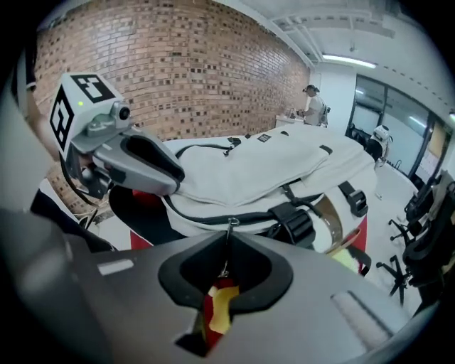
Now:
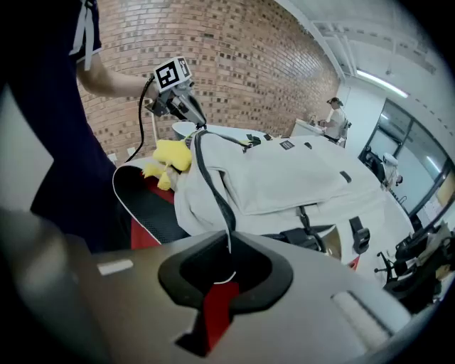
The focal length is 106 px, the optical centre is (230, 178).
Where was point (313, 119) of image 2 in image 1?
[292, 112]
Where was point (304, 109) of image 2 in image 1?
[281, 105]
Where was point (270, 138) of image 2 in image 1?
[250, 136]
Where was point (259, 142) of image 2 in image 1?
[239, 142]
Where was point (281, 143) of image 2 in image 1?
[258, 138]
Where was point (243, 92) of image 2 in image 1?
[220, 101]
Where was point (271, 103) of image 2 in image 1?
[249, 106]
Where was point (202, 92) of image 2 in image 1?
[181, 109]
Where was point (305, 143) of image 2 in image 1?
[281, 132]
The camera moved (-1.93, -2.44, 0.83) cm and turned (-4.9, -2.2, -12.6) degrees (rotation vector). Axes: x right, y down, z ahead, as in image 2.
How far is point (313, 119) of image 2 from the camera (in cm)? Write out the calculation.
In image 1: (292, 112)
Lens distortion: too large to triangulate
Depth ≈ 183.5 cm
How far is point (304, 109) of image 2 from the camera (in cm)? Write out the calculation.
In image 1: (281, 105)
Lens distortion: too large to triangulate
Depth ≈ 168.4 cm
